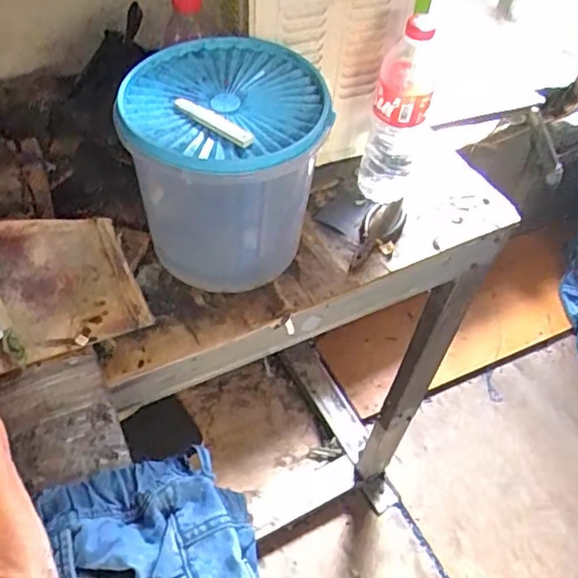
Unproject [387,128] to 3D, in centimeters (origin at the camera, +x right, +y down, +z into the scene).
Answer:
(11.5, -18.7, 70.9)

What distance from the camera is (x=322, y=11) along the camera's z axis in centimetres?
61.1

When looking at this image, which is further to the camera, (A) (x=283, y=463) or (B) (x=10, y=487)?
(A) (x=283, y=463)

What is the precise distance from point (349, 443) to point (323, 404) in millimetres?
107

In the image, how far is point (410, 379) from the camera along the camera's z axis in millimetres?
1029

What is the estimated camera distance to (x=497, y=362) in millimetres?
1631

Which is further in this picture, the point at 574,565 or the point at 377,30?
the point at 574,565

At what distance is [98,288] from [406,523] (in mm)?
1034

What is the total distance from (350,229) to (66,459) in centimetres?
41.6

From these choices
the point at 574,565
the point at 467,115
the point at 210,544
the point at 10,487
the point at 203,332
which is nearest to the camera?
the point at 10,487

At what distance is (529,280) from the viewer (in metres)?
1.788

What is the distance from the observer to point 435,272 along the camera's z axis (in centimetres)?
77.0

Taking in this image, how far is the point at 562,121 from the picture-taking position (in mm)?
1788

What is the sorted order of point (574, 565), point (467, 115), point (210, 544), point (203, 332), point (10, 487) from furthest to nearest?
point (467, 115), point (574, 565), point (203, 332), point (210, 544), point (10, 487)

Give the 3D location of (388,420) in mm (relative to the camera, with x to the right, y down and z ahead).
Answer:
(191, 253, 1161)

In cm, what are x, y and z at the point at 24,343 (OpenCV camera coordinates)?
(-23.1, 4.7, 52.9)

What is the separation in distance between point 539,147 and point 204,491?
1555 mm

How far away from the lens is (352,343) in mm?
1478

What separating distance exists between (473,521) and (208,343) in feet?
3.283

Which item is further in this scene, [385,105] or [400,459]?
[400,459]

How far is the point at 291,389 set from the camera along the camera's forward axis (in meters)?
1.425

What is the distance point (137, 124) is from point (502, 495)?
1.250 m

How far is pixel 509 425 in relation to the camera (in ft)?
5.025
